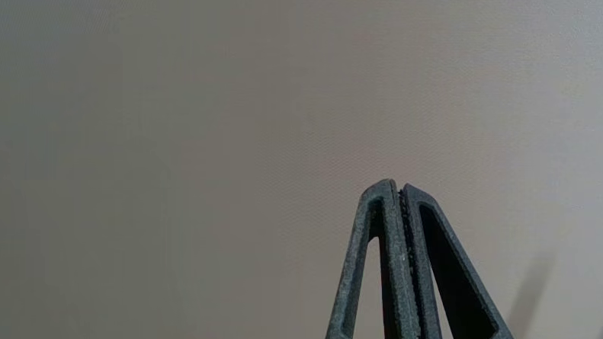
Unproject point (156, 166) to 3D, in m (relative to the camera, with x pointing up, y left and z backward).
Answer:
(0.002, 0.128, -0.460)

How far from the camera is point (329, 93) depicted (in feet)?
1.367

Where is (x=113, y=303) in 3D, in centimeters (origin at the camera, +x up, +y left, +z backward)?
(-14.6, 20.2, -54.4)

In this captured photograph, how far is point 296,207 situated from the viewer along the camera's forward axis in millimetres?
472

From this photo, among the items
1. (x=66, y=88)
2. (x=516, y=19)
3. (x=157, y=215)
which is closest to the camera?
(x=516, y=19)

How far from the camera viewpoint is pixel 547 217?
46.5 centimetres

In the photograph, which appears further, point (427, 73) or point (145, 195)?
point (145, 195)

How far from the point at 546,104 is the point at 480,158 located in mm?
71

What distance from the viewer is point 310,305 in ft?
1.756

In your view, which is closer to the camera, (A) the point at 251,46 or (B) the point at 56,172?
(A) the point at 251,46

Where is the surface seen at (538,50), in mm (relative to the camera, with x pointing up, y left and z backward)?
(96, -191, -389)

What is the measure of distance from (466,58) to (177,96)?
0.780 ft

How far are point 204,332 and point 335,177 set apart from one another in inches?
9.89

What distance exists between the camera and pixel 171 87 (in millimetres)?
423

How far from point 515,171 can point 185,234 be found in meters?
0.321

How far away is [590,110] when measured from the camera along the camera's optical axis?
0.410 m

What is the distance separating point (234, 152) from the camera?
44.8 centimetres

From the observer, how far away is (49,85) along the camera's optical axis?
0.428 metres

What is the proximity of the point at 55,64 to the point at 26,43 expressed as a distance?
0.077 ft

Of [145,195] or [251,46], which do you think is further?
[145,195]

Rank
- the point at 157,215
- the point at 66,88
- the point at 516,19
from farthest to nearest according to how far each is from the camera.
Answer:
the point at 157,215 > the point at 66,88 > the point at 516,19

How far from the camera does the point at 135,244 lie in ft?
1.651

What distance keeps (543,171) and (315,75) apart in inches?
8.94
